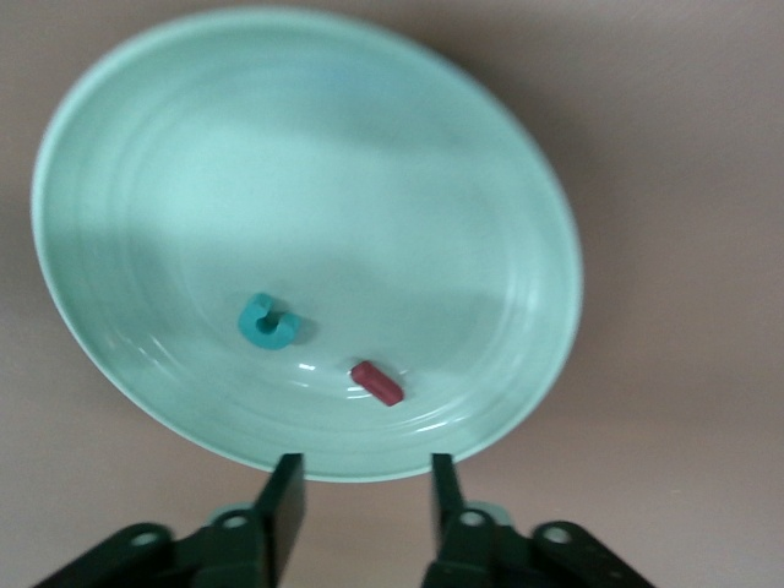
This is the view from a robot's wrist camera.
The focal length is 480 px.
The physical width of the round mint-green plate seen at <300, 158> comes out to 18.8 centimetres.
